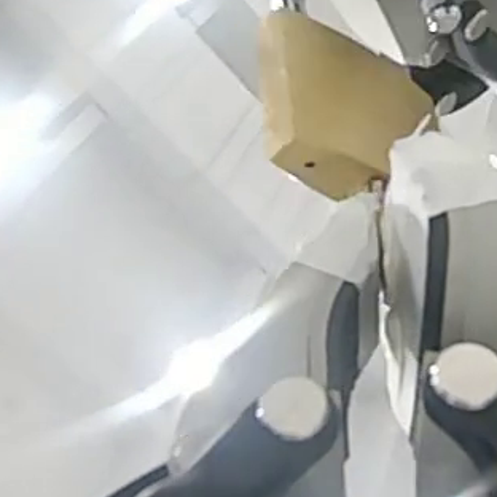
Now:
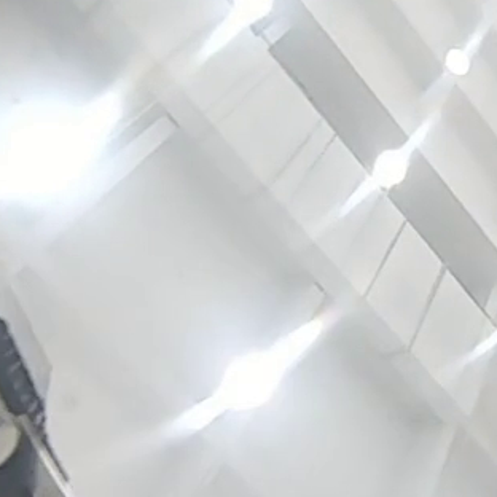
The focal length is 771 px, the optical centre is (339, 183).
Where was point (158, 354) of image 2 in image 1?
[101, 349]
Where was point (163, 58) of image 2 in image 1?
[85, 45]
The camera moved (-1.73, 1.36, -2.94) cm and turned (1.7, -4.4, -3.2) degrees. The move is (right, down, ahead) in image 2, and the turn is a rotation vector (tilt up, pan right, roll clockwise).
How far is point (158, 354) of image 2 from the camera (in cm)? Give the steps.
Same point in image 1: (101, 349)
Lens distortion: small
Corrected for the turn = (101, 349) rotated by (-1.7, 4.4, 3.2) degrees = (154, 358)
Parallax in x = 154 - 158 = -4 px, too small to triangulate
Estimated depth ≈ 355.9 cm
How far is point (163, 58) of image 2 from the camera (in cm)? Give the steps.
Same point in image 1: (85, 45)
Lens distortion: small
Corrected for the turn = (85, 45) rotated by (-1.7, 4.4, 3.2) degrees = (157, 59)
Parallax in x = 157 - 163 = -6 px, too small to triangulate
Estimated depth ≈ 413.5 cm
